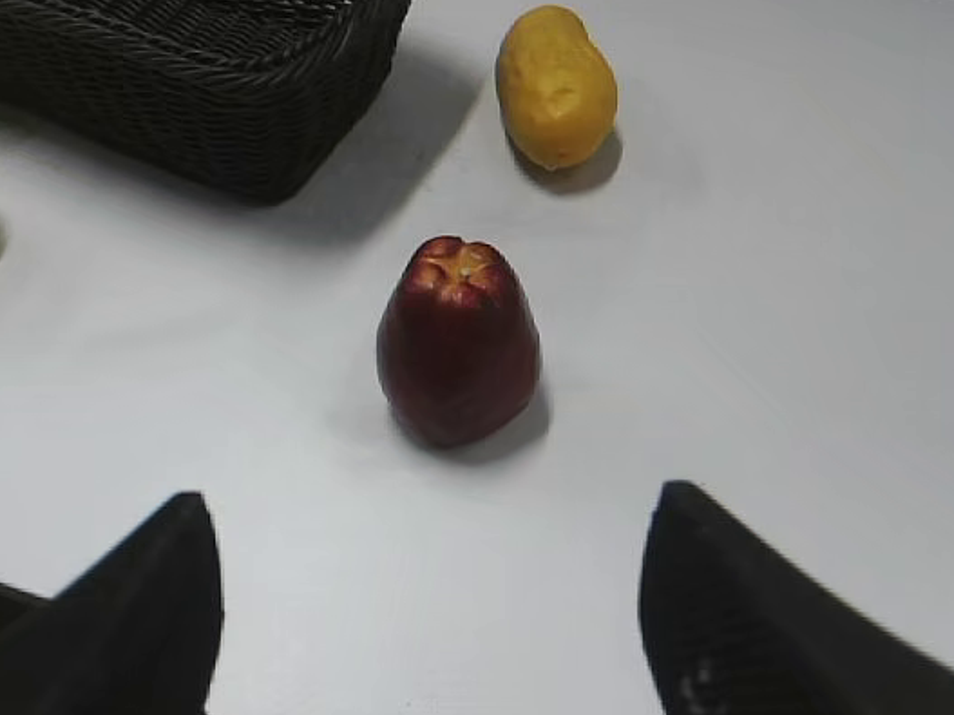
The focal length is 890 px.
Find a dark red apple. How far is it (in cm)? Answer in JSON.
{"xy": [460, 362], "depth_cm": 34.0}
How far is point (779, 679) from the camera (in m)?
0.083
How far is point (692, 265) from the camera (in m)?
0.442
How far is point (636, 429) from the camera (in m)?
0.385
